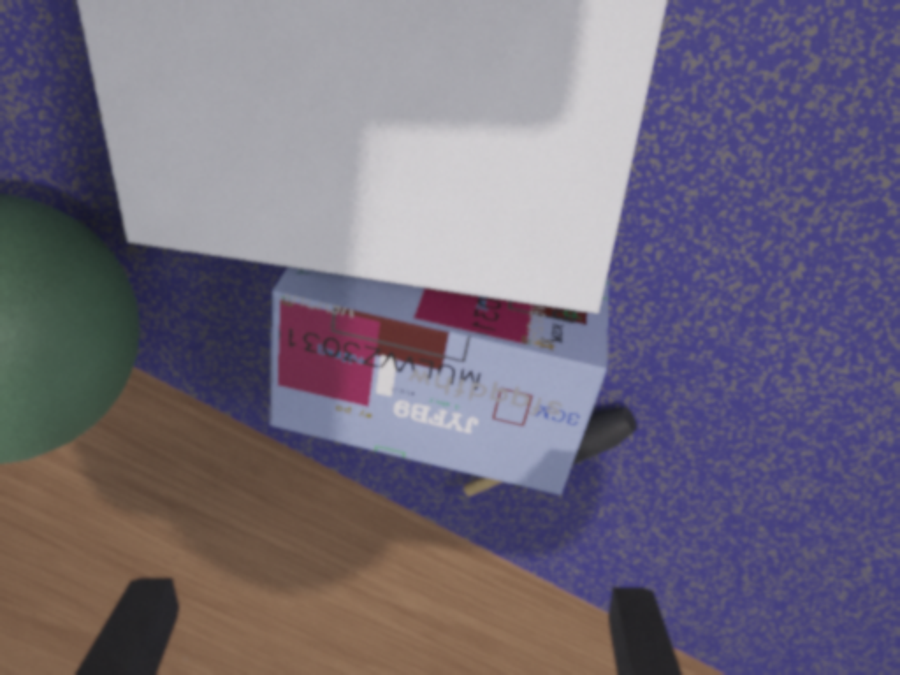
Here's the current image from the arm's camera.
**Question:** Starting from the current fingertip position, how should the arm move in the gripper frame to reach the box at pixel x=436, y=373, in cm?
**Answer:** right 0.6cm, up 1.1cm, forward 5.3cm

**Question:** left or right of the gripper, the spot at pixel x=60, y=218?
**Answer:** left

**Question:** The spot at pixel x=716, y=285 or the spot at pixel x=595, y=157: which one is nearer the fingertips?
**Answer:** the spot at pixel x=595, y=157

